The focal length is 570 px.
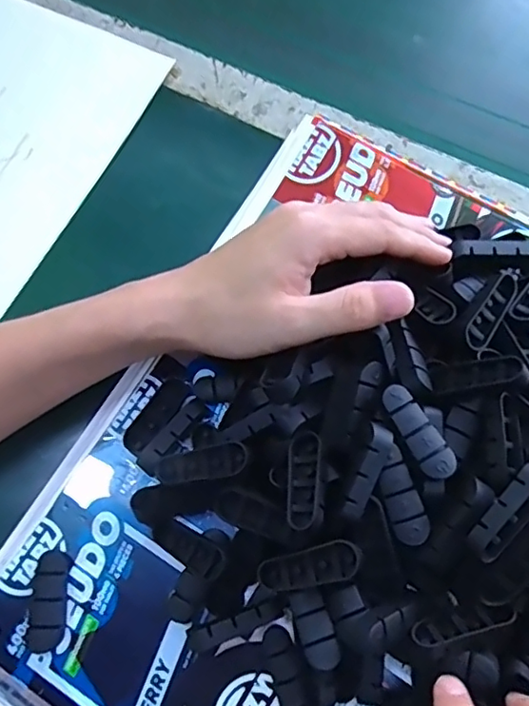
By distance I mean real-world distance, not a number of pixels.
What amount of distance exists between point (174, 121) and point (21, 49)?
12.2 cm

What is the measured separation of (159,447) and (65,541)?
7.2 cm

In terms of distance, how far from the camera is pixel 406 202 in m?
0.356

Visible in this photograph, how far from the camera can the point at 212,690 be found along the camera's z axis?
0.902ft

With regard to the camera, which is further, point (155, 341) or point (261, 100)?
point (261, 100)

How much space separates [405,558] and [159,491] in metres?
0.129

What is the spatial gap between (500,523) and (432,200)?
0.204 m

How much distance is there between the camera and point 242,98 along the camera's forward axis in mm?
404

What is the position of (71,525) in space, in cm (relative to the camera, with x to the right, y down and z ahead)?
(-10.5, 9.4, 30.3)

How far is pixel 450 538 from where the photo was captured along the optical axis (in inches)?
10.09

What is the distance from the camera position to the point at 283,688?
10.53 inches

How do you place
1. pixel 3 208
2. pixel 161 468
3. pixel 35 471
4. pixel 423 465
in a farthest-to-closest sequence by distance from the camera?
1. pixel 3 208
2. pixel 35 471
3. pixel 161 468
4. pixel 423 465

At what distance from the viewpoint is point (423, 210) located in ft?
1.168

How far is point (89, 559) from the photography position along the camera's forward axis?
0.975 feet

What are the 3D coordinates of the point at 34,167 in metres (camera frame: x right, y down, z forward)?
(-0.159, -0.128, 0.396)

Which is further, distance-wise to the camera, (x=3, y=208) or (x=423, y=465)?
(x=3, y=208)

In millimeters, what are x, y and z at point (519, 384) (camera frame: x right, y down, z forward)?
(118, 15, 265)

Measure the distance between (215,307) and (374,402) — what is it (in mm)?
92

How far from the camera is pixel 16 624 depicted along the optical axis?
285 mm

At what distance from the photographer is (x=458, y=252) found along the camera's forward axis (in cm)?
31.7

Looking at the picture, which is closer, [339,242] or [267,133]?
[339,242]

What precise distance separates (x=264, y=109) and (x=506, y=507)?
0.986ft

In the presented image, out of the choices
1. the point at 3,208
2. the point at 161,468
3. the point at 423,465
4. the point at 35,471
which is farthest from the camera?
the point at 3,208
